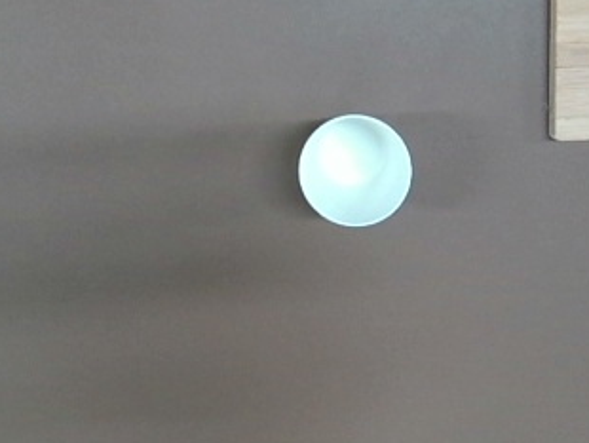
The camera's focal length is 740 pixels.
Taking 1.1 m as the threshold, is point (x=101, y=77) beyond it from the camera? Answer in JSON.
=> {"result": false}
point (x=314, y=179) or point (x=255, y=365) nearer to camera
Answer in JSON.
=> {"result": "point (x=314, y=179)"}
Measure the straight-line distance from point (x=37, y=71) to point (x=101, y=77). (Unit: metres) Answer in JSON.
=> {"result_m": 0.05}
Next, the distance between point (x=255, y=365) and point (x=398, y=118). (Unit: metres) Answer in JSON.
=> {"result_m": 0.23}
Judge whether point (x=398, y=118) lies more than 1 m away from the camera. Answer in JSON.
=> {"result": false}
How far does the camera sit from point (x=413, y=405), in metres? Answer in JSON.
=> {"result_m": 0.62}
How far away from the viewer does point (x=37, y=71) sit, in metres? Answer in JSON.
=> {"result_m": 0.57}
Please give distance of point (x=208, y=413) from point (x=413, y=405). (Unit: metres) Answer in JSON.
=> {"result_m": 0.17}
